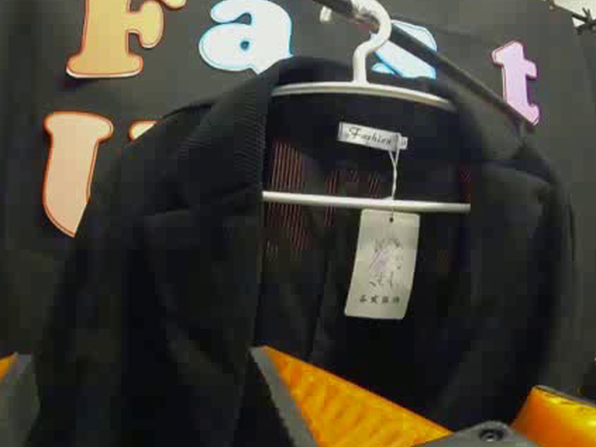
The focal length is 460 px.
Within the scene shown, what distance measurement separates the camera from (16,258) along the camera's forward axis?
0.86 metres

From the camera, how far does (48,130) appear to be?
0.86 m

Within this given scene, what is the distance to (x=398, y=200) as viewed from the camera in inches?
12.70

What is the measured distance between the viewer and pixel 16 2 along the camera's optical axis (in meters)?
0.86

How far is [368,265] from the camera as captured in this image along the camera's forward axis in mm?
325

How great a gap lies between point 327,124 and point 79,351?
26.4 cm

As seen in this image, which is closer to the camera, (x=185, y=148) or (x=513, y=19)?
(x=185, y=148)

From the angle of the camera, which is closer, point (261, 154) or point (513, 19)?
point (261, 154)

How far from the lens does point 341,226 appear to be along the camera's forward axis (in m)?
0.33

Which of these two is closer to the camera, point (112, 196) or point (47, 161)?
point (112, 196)

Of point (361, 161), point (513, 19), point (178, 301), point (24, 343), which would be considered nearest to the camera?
point (178, 301)

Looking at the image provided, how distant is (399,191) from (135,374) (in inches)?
9.46

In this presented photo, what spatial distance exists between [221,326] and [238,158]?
125 millimetres

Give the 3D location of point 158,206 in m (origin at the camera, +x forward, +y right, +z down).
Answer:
(0.296, -0.095, -0.012)

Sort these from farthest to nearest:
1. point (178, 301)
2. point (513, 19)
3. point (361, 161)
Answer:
point (513, 19), point (361, 161), point (178, 301)

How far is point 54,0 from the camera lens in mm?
883

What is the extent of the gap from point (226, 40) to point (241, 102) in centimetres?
76.0

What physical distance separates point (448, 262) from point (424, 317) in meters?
0.05

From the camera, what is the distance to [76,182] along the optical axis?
0.86m

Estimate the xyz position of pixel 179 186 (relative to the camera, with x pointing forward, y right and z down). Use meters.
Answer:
(0.293, -0.079, -0.028)

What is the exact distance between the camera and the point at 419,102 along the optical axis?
336 mm

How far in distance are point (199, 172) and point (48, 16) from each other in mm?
956

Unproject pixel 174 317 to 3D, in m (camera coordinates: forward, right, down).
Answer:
(0.286, -0.078, 0.073)
